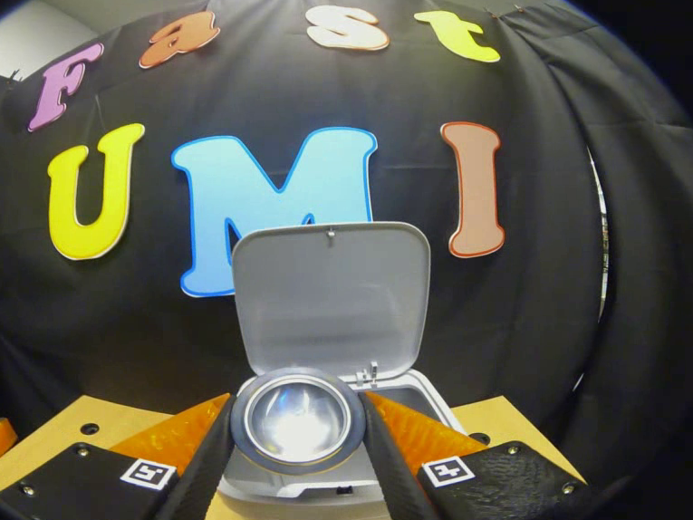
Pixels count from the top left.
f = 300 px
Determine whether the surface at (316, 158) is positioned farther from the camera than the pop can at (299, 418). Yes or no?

yes

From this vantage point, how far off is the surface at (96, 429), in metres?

0.343 m from the camera.

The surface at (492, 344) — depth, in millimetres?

It's about 546 mm away.

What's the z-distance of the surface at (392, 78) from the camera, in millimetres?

Looks like 461 mm.

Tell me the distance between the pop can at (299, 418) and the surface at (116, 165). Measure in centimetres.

58.3 cm

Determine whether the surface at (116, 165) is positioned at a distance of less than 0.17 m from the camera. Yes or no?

no

